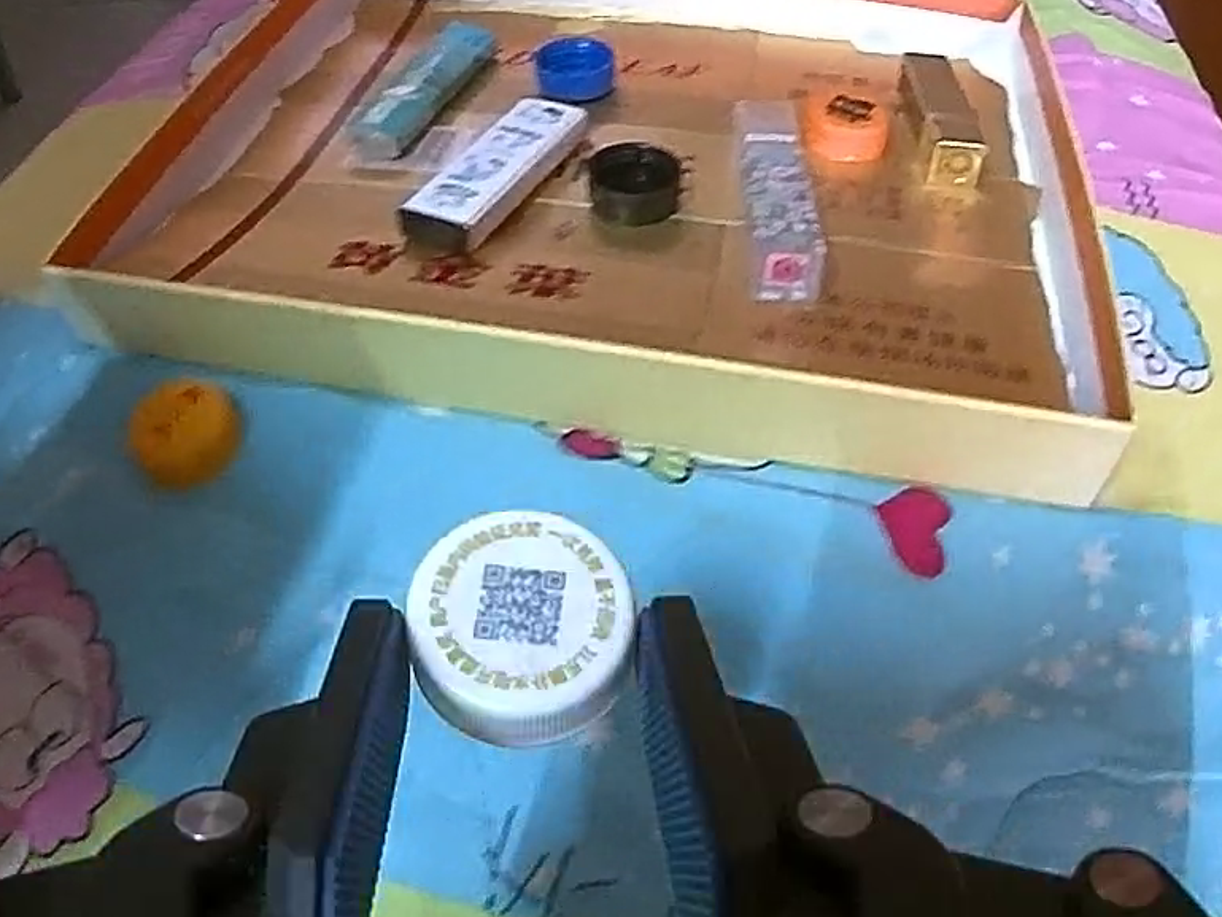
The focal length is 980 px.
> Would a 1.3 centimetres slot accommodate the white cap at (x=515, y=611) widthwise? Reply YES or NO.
NO.
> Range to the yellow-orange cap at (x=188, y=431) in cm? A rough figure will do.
Looks like 25 centimetres.
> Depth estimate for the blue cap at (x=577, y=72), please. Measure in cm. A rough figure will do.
I'd estimate 36 centimetres.
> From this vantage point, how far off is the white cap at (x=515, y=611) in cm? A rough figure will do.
The white cap at (x=515, y=611) sits about 12 centimetres away.
